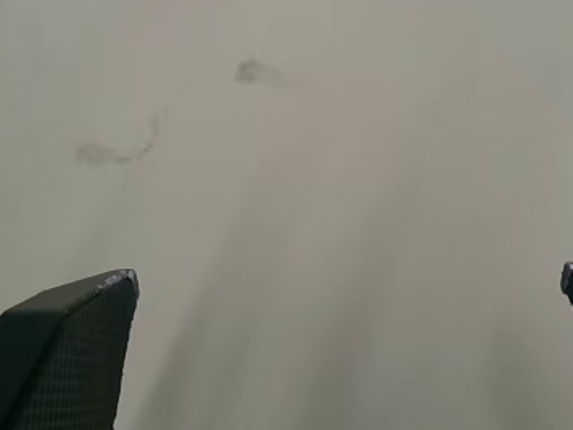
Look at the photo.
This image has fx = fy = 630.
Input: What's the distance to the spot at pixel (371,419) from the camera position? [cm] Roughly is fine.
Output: It's about 13 cm away.
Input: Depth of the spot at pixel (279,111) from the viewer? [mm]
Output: 179 mm, roughly.
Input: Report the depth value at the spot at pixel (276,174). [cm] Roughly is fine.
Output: About 17 cm from the camera.
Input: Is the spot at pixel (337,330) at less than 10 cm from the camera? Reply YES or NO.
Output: NO.
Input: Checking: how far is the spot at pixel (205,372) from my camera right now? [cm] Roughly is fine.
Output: Approximately 14 cm.
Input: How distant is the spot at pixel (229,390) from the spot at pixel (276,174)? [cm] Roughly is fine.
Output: Straight line: 6 cm.
